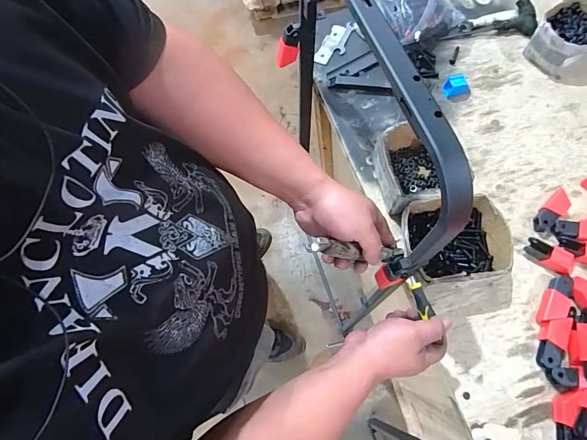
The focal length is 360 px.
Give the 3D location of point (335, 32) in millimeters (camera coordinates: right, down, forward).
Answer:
(101, -446, 841)

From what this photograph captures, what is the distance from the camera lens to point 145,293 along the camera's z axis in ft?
0.864

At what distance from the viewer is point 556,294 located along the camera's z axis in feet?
1.868

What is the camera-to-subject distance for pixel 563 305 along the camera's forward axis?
0.562 meters

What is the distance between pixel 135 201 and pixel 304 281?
1207mm

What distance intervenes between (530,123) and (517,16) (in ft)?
0.898

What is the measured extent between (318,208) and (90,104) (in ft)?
0.791

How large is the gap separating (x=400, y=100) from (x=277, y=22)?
5.922ft

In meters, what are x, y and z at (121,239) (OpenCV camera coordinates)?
(-0.121, 0.014, 0.265)

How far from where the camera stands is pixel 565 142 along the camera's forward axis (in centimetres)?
69.3

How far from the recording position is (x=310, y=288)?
4.638ft

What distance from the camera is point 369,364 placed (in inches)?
15.81

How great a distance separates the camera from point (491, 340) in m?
0.583

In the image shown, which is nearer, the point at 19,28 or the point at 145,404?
the point at 19,28

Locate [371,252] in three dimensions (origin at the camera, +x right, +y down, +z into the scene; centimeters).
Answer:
(9.3, 3.9, 42.7)

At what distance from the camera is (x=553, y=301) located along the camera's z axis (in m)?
0.567

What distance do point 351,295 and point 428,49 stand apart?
35.57 inches

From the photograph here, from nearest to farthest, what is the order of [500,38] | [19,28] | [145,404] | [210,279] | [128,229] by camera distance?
1. [19,28]
2. [145,404]
3. [128,229]
4. [210,279]
5. [500,38]

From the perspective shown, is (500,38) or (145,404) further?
(500,38)

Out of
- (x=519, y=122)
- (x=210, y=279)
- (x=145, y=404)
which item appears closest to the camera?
(x=145, y=404)

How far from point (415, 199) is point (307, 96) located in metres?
0.410

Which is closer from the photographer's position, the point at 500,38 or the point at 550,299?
the point at 550,299

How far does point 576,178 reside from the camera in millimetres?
661
